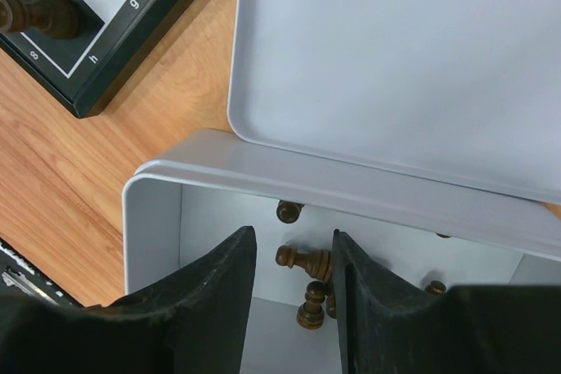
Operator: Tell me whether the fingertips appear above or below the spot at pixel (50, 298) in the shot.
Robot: Above
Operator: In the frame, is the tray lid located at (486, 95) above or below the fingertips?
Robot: Above
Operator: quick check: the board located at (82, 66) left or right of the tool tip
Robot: Left
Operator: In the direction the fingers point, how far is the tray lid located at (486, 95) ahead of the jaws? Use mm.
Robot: 55mm
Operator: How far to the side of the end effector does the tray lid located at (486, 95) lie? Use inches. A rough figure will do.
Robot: Right: 3in
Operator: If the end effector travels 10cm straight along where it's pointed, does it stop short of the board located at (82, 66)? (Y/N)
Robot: N
